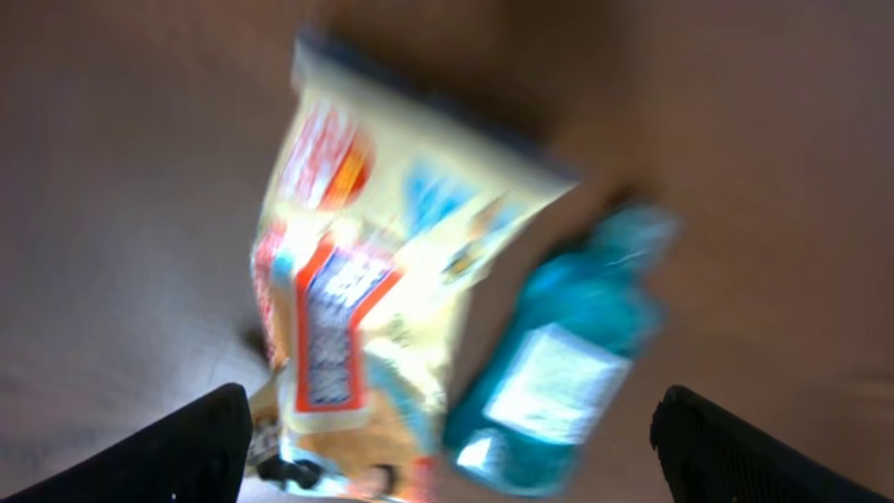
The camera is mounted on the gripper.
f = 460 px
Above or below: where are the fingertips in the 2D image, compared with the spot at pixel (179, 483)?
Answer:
above
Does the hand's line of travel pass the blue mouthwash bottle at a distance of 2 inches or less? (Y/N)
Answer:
N
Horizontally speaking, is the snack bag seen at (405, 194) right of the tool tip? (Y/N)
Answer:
N
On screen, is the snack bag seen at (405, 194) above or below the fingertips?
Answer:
above
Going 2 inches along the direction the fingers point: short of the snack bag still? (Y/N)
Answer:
Y
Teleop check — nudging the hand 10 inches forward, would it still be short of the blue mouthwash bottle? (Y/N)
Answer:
N
